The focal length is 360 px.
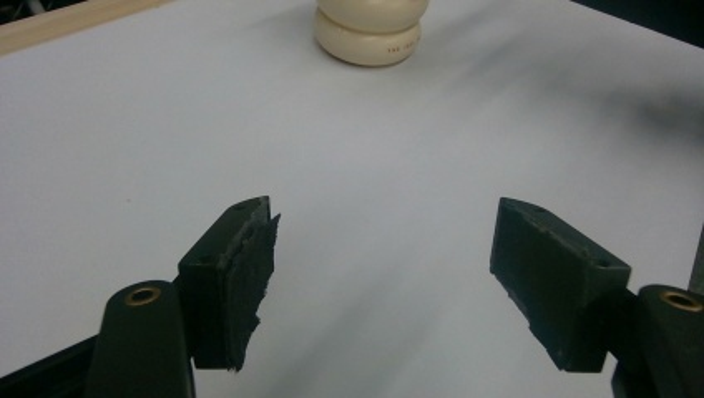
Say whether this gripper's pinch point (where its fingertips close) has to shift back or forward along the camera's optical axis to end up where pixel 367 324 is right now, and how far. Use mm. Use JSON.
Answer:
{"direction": "forward", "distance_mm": 78}

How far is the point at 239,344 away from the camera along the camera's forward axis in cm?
7.5

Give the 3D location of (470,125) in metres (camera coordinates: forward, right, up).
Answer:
(0.297, 0.098, 0.061)

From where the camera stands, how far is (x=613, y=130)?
0.313 m

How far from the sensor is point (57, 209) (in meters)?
0.214

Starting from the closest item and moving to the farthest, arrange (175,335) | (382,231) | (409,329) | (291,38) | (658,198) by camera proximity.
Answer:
(175,335) → (409,329) → (382,231) → (658,198) → (291,38)

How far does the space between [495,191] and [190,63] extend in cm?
27.2

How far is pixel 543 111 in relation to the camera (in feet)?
1.044

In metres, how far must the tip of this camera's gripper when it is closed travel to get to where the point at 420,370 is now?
0.107

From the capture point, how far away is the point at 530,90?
0.335 meters

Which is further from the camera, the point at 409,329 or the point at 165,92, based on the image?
the point at 165,92

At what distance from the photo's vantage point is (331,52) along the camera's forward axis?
1.078 ft

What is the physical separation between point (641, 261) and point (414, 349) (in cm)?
16.9

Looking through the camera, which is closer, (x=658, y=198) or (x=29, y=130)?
(x=29, y=130)

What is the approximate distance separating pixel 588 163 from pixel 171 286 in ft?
1.026

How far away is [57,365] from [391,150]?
23.5cm

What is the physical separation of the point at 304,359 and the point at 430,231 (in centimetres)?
10.9

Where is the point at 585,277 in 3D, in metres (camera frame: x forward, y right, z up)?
(0.070, 0.045, -0.015)

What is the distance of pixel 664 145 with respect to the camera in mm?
308

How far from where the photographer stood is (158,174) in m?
0.237

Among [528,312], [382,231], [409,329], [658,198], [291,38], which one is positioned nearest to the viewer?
[528,312]

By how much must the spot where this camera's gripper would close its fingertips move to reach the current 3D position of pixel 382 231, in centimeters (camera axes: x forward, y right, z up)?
(11.4, 1.0, -1.3)

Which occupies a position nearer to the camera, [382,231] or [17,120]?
[382,231]

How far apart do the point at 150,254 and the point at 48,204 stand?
2.94 inches

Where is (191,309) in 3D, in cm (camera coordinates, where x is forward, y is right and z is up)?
(6.9, -3.1, -2.1)

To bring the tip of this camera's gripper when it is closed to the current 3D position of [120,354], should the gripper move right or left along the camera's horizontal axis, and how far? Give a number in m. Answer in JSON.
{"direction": "left", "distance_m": 0.045}

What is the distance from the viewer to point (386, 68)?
0.333m
